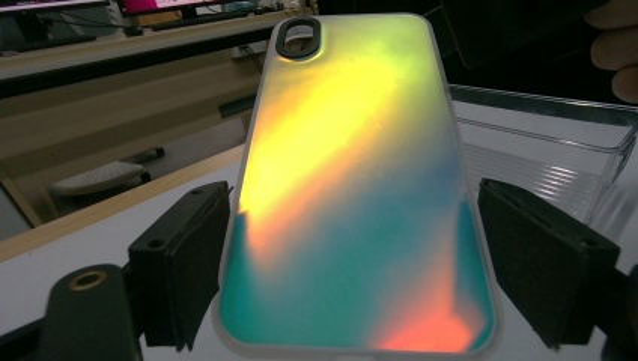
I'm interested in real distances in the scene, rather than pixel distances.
> What distance is there between the spot at <373, 39> and the spot at <397, 160>? A rough figure will do.
7cm
> Which one is closer up, the spot at <124, 74> or the spot at <397, 160>?
the spot at <397, 160>
> Would you say the spot at <220, 346> sits under 10cm away from the camera? (Y/N)
N
> Depth to the spot at <164, 221>, please. A rough figure will do.
7cm
> Compared with the spot at <155, 107>, is the spot at <405, 173> closer to the camera? (Y/N)
Y
> Roughly how far is the spot at <405, 173> from the spot at <155, 107> in the actual scene? A rough figure will do.
145cm
> What's the camera's distance to the spot at <373, 39>? A rough figure will do.
13cm
